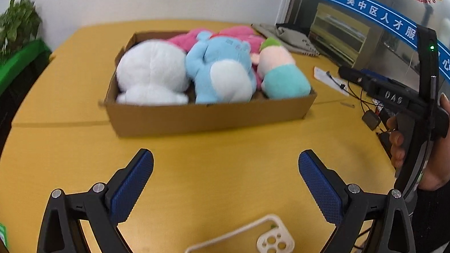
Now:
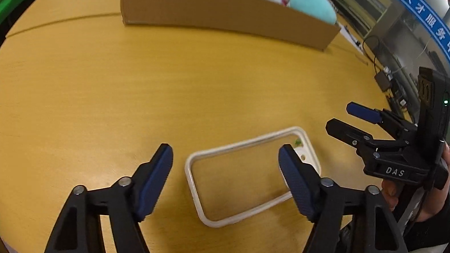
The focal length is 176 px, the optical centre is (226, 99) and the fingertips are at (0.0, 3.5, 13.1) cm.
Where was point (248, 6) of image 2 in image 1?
[219, 112]
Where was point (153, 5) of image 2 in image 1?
[138, 124]
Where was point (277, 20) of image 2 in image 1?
[250, 114]
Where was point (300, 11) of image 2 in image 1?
[272, 98]
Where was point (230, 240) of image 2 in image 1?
out of view
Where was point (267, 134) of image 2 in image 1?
[247, 224]
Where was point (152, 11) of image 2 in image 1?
[139, 128]
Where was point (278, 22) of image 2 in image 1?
[251, 115]
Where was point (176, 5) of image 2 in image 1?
[157, 122]
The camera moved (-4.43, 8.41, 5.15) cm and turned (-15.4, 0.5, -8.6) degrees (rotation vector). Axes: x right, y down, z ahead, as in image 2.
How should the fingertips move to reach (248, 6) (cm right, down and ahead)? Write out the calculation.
Match in image 1: (219, 112)
Lens distortion: too large to triangulate
Depth ≈ 24.4 cm
Right of the camera ≈ 3.4 cm
Down from the camera ≈ -14.4 cm
From the fingertips = (right, down, depth) - fingertips = (3.4, -14.4, 24.4) - (0.0, 3.5, 13.1) = (3.4, -17.9, 11.3) cm
Would closing now pinch that exact spot? no
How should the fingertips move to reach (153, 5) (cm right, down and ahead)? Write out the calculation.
Match in image 1: (138, 124)
Lens distortion: too large to triangulate
Depth ≈ 21.1 cm
Right of the camera ≈ -10.4 cm
Down from the camera ≈ -13.5 cm
From the fingertips = (right, down, depth) - fingertips = (-10.4, -13.5, 21.1) - (0.0, 3.5, 13.1) = (-10.4, -17.0, 8.0) cm
Would closing now pinch that exact spot? no
